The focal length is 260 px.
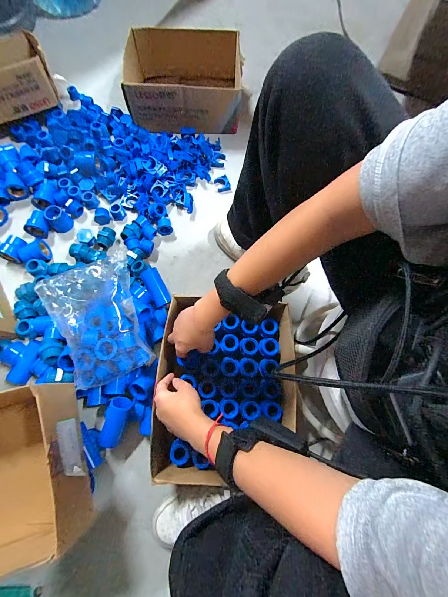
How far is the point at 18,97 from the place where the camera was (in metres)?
0.61

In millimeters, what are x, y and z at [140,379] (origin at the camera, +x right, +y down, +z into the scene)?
(-159, 150, 489)

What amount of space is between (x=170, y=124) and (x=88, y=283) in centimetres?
51.1

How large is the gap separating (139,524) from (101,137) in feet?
2.84

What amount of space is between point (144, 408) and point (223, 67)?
0.93 meters

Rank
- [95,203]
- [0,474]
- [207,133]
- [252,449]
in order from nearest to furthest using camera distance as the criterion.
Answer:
[252,449] < [0,474] < [95,203] < [207,133]

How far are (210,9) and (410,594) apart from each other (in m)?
1.39

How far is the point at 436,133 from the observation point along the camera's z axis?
18.0 centimetres

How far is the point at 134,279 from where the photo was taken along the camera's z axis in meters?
0.57

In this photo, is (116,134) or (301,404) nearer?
(301,404)

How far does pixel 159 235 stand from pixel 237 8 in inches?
36.29

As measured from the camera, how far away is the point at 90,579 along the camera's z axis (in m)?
0.44

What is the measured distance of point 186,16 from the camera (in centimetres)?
89.0

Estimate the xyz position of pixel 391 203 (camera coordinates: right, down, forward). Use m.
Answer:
(0.130, -0.074, 0.210)

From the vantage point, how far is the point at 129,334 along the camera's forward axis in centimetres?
46.9

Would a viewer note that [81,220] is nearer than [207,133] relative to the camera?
Yes

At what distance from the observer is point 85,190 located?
25.15 inches

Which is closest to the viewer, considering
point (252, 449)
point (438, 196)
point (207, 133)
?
point (438, 196)

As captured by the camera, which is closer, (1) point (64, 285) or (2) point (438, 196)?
(2) point (438, 196)

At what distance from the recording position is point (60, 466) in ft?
1.20

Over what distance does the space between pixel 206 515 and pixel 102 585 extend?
278 millimetres

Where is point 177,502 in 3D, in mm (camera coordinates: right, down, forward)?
(-84, 356, 464)

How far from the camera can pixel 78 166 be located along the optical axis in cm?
63.1
